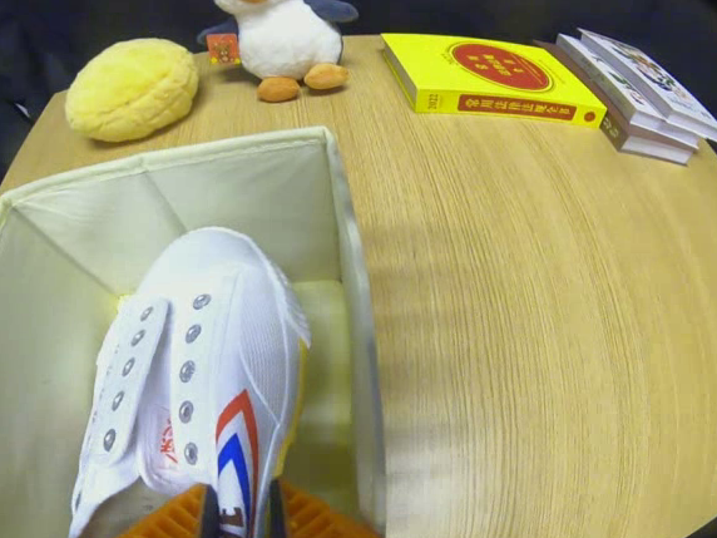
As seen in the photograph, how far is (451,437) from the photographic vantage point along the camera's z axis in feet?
0.863

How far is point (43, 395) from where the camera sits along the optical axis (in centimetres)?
17.5

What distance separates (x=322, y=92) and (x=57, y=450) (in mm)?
476

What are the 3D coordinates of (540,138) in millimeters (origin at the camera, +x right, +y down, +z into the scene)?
(219, -173, 420)

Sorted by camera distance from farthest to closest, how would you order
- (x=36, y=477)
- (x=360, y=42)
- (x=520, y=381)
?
1. (x=360, y=42)
2. (x=520, y=381)
3. (x=36, y=477)

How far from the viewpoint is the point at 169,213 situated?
0.206 metres

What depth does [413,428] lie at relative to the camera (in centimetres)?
26.5

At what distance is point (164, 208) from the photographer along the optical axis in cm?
20.2

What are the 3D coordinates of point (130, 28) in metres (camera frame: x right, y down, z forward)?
(-0.354, -0.527, 0.543)

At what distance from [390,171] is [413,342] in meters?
0.184

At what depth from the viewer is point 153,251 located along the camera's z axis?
0.233 metres

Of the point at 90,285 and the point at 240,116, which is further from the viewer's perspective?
the point at 240,116

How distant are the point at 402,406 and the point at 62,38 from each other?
0.899 m

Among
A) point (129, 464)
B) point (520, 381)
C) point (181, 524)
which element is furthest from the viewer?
point (520, 381)

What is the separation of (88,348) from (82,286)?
0.049 m

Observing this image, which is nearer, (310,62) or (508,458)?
(508,458)

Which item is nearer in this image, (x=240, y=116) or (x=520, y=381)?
(x=520, y=381)

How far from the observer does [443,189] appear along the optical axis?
14.59 inches

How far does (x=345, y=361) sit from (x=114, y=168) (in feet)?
0.654

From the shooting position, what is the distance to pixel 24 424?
0.154 metres

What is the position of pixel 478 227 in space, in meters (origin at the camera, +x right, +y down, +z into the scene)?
(0.106, -0.043, 0.351)

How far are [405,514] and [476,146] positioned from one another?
0.383m

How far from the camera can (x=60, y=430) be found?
0.598 ft
